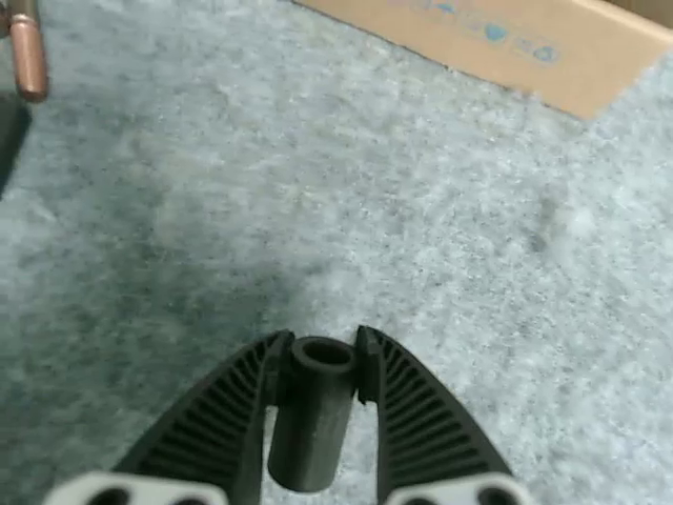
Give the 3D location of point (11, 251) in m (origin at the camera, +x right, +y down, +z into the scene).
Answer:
(-0.108, 0.000, 0.152)

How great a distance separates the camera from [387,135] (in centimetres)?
19.5

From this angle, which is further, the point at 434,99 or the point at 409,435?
the point at 434,99

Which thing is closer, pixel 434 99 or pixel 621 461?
pixel 621 461

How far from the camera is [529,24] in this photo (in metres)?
0.181

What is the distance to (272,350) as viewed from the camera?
11.2 cm

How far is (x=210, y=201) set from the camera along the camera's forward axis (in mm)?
171

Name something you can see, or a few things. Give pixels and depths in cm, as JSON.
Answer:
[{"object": "black tubular sleeve", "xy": [309, 421], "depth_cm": 11.4}]

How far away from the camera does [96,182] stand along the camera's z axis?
165 mm

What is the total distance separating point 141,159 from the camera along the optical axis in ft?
0.559

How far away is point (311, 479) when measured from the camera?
0.120 metres

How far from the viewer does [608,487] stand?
0.167 metres

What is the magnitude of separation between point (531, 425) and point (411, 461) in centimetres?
10.4

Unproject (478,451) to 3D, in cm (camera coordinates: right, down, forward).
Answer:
(2.3, 3.5, 8.4)

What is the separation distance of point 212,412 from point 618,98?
23.2 centimetres

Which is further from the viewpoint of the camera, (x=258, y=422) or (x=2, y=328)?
(x=2, y=328)

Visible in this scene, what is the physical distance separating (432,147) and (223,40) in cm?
9.6

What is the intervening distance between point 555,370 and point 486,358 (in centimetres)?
2.8
